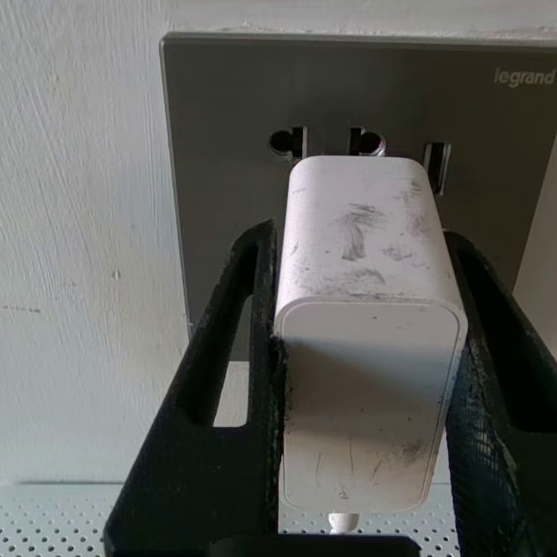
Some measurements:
Question: If you convert top-origin pixel y to y-up coordinates using y' = height - y, which has the larger y', the dark grey Legrand wall socket or the white adapter?
Answer: The dark grey Legrand wall socket.

Question: Which statement about distance from the camera is true: the dark grey Legrand wall socket is nearer or the white adapter is nearer?
Answer: The white adapter is nearer.

Question: If the image centre were the origin and the x-axis pointed right, would the white adapter's x value be negative or positive?
Answer: Positive.

Question: If you cut the picture in two and binned the half without the white adapter, which half, left or right, did you bin?
Answer: Left.

